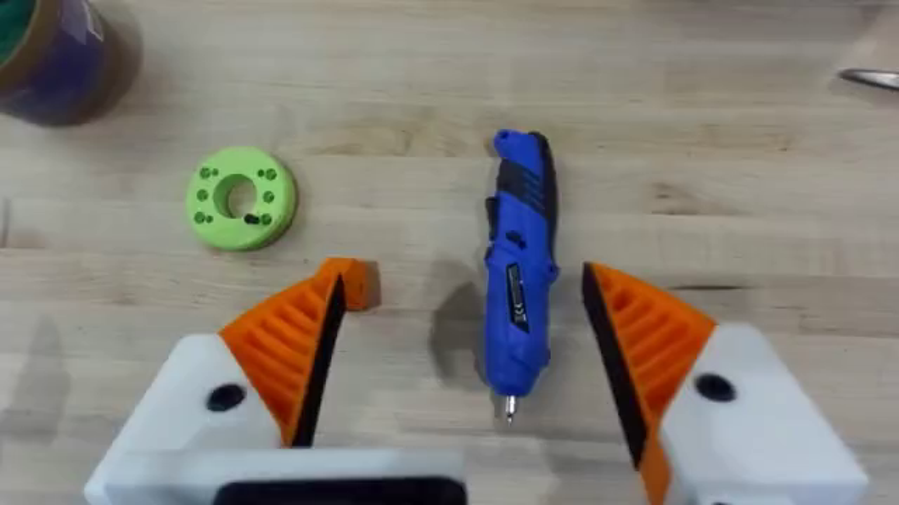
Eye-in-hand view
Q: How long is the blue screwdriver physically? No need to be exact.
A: 198 mm
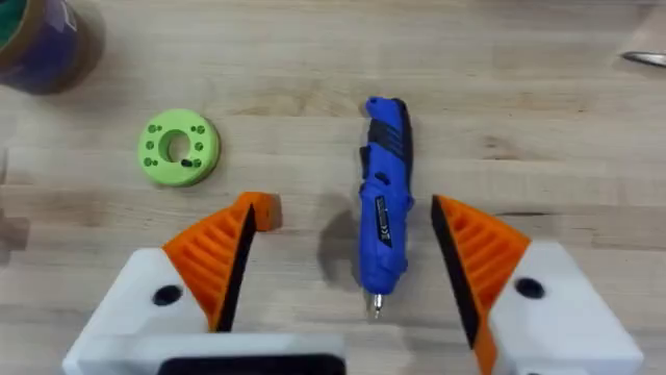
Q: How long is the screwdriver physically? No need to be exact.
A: 198 mm
